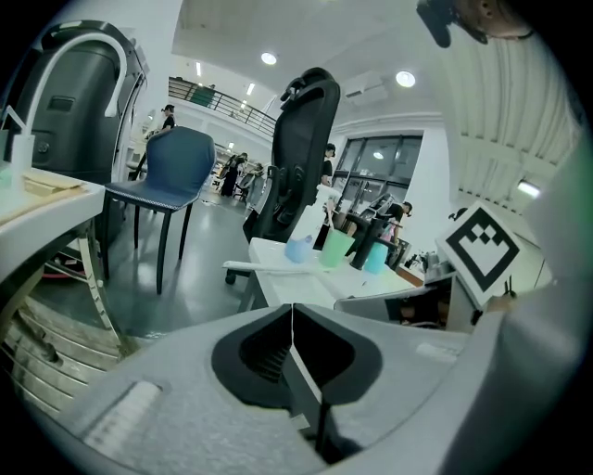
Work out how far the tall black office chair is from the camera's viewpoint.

0.42 metres

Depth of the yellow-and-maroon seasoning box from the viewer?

yellow-and-maroon seasoning box not visible

